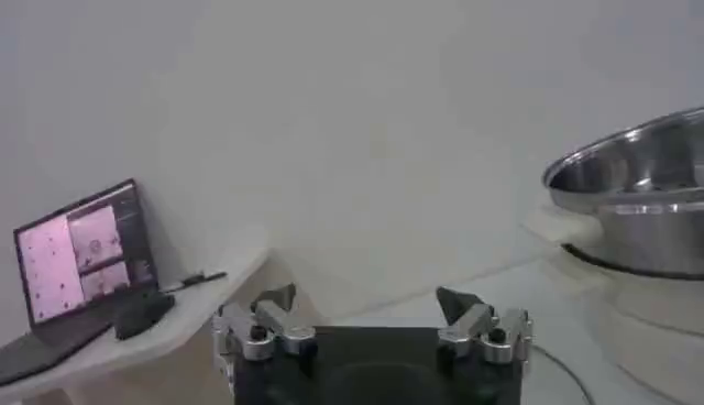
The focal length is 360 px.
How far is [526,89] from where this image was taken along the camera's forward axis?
2.089ft

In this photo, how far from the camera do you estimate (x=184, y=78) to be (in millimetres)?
751

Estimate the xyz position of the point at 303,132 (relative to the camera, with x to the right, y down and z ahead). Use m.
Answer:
(-0.094, -0.141, 0.731)

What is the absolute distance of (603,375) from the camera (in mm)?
411

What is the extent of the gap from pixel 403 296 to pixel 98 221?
2.348 ft

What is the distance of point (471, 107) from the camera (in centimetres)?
66.1

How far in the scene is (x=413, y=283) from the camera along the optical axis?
0.767 metres

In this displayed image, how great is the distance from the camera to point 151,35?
74.3 centimetres

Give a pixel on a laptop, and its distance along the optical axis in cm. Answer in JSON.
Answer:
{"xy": [78, 264], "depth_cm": 84.7}

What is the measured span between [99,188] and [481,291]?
884 mm

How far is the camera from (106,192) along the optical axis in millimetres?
831

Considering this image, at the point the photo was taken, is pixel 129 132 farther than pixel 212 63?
Yes

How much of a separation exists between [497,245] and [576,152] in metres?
0.286

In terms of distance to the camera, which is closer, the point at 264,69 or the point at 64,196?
the point at 264,69

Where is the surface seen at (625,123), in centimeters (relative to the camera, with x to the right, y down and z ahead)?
(47.8, -13.7, 62.4)

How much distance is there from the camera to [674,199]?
266 millimetres

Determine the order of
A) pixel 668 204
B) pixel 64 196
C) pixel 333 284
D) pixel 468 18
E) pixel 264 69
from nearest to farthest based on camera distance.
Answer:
pixel 668 204, pixel 468 18, pixel 264 69, pixel 333 284, pixel 64 196

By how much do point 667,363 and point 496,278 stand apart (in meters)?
0.368
